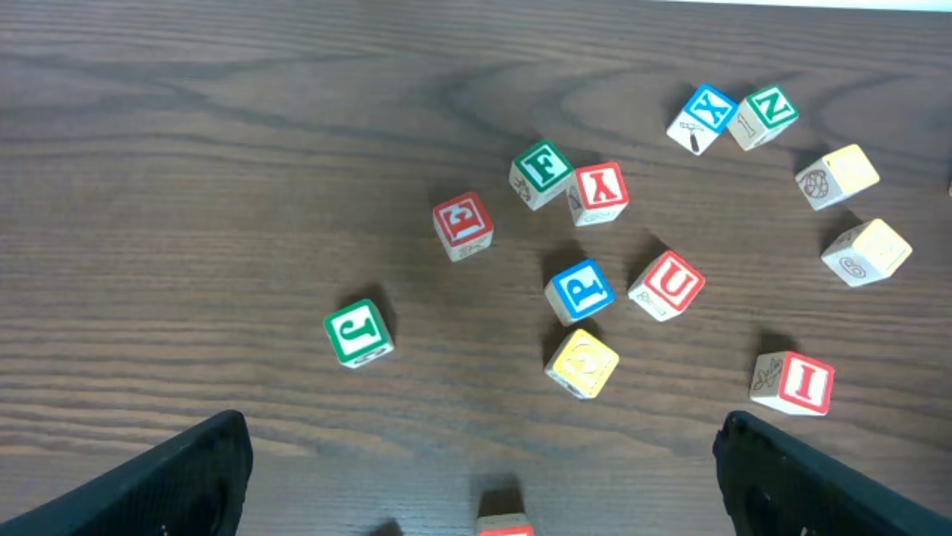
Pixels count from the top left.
Would pushing the green-edged cube at (362, 341) toward the gripper mean moving it leftward in the camera's view? Answer: no
If this photo were flipped vertically, would the block at (792, 386) appear on the right or left side of the gripper? Answer: right
From the camera's perspective, is 'to the right of the block at (792, 386)' a wrong description of where the green-edged cube at (362, 341) is? Answer: yes
